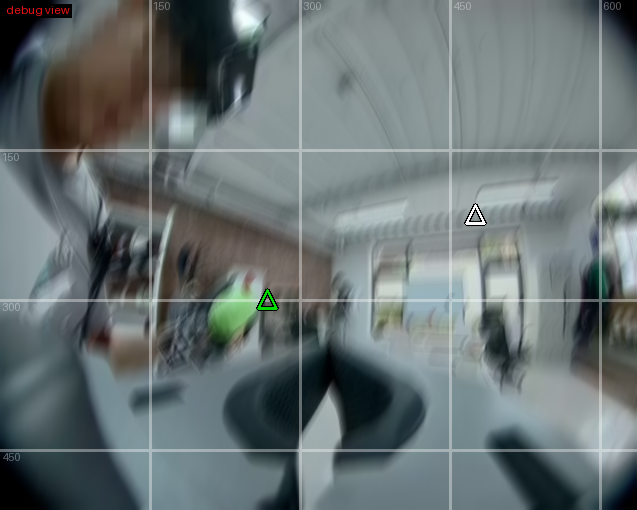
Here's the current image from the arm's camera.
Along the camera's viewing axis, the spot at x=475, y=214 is 2.30 m out.
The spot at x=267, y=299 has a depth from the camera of 2.68 m.
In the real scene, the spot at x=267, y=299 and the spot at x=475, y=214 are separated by 4.12 m, point to point.
